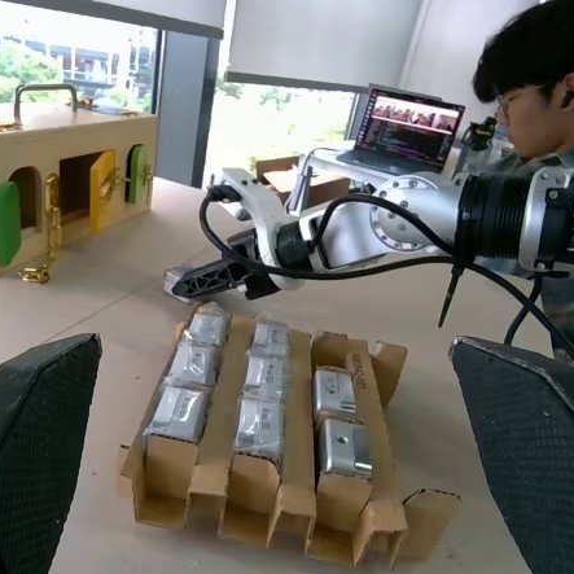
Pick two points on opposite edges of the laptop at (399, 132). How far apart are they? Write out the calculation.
Actual size: about 27.1 cm
Edge pixels: (363, 122), (451, 147)
Apparent size = sqrt((451 - 363)^2 + (147 - 122)^2) = 91 px
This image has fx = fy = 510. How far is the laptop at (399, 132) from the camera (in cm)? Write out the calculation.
Distance = focal length * actual size / apparent size = 510 * 27.1 / 91 = 151.9 cm
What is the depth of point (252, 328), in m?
0.367
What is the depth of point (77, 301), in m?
0.448
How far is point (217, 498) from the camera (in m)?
0.244
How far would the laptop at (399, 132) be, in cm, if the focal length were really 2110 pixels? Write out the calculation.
Distance = focal length * actual size / apparent size = 2110 * 27.1 / 91 = 628.4 cm
